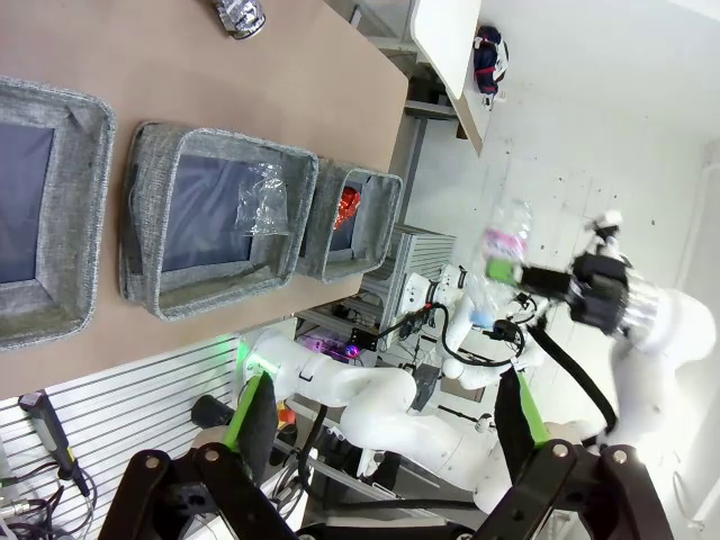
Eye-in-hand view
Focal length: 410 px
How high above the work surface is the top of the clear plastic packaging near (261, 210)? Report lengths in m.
0.037

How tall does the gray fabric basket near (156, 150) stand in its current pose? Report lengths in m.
0.089

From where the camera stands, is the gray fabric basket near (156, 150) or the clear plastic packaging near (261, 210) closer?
gray fabric basket

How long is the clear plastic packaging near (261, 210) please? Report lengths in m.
0.115

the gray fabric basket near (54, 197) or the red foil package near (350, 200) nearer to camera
gray fabric basket

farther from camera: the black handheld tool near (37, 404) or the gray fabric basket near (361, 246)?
gray fabric basket

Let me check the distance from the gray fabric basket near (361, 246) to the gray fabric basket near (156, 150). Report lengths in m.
0.664

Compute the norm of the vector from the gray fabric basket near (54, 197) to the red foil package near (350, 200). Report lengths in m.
0.574

